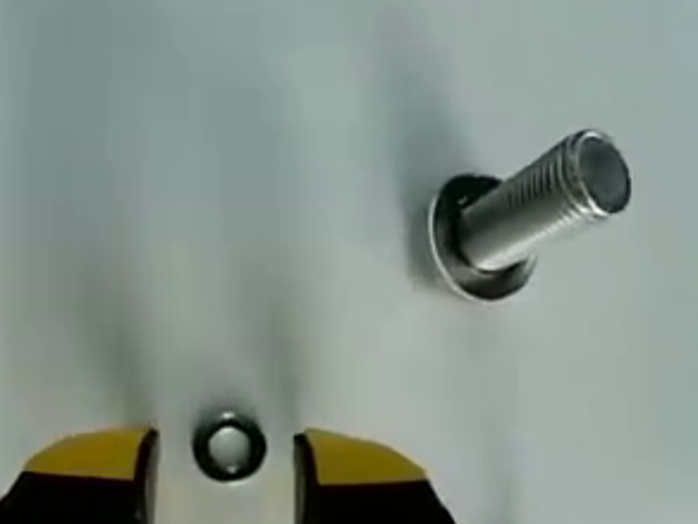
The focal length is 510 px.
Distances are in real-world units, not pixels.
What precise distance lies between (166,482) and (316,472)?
50mm

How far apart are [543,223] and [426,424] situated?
0.214 feet

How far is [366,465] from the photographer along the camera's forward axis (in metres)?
0.093

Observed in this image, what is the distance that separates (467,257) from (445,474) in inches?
2.41

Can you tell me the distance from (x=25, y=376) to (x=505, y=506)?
0.143 meters

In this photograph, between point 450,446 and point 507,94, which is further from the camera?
point 507,94

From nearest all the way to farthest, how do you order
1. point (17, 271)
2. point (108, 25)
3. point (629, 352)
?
point (17, 271), point (108, 25), point (629, 352)

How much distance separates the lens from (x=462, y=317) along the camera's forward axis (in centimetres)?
14.6

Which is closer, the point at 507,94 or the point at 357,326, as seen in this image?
the point at 357,326

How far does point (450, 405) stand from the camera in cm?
14.0

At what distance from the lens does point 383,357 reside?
0.138 metres

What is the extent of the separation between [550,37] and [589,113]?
0.035 meters

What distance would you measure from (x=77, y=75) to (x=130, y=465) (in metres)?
0.115

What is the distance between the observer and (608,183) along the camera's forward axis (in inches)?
3.50

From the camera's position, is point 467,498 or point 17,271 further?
point 467,498

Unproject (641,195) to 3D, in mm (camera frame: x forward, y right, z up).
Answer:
(179, 120, 22)

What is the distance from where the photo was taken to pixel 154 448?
0.322ft

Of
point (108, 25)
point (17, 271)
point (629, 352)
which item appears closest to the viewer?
point (17, 271)

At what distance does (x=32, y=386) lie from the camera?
11.0cm

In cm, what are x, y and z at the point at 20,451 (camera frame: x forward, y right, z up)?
(10.6, -8.1, -5.3)

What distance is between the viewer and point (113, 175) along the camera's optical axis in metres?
0.127

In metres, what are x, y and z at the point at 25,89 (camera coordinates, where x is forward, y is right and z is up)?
(0.124, -0.096, 0.052)

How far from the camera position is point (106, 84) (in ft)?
0.432
